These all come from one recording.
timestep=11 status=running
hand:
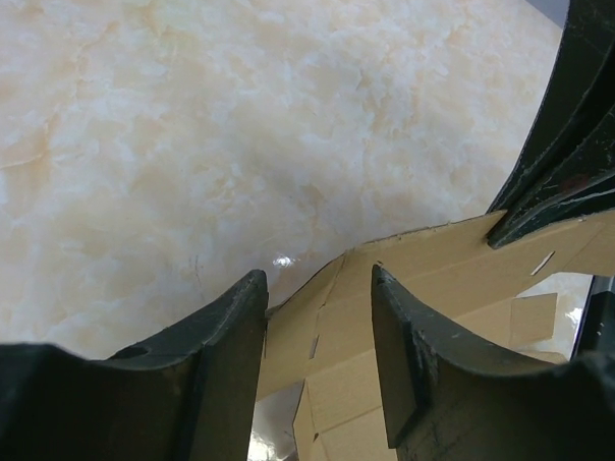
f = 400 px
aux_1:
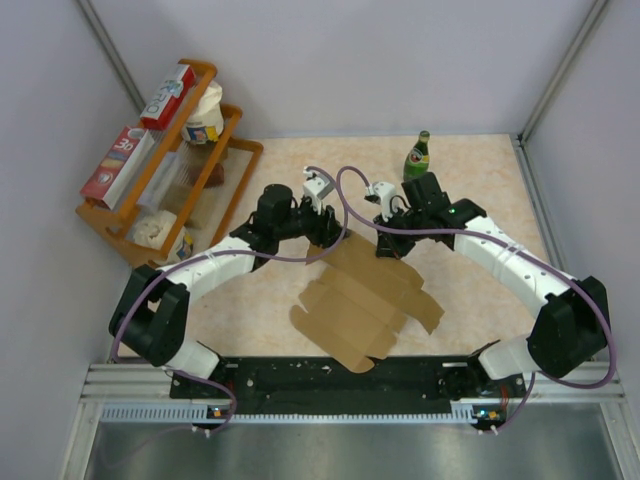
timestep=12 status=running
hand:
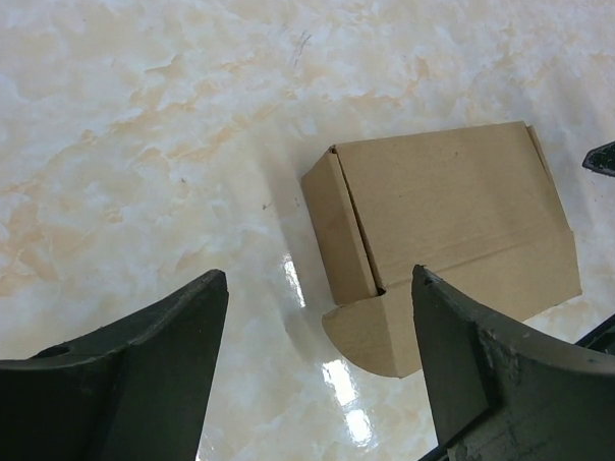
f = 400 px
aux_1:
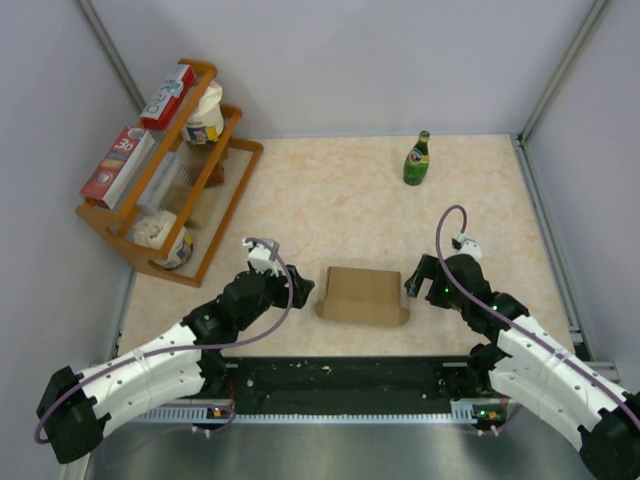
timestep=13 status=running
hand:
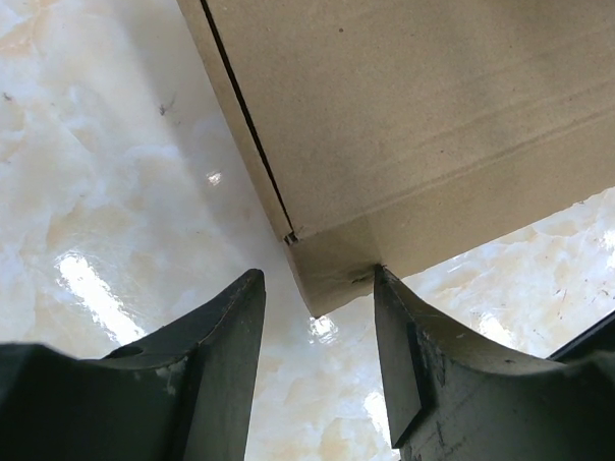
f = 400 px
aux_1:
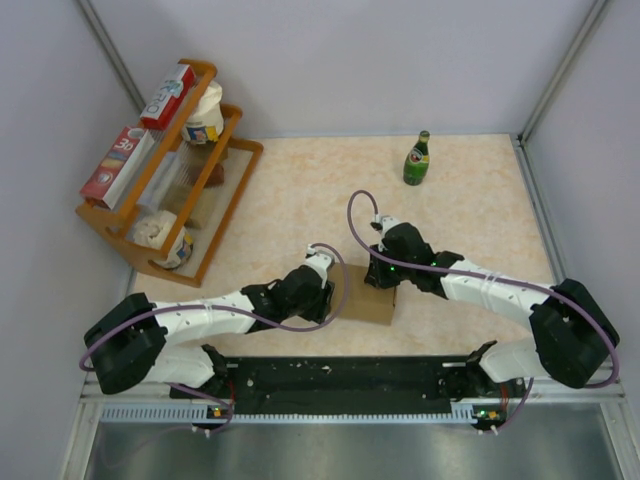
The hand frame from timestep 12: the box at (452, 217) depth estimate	25.2 centimetres
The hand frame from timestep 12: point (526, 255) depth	26.7 centimetres
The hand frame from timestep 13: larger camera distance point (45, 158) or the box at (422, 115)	point (45, 158)
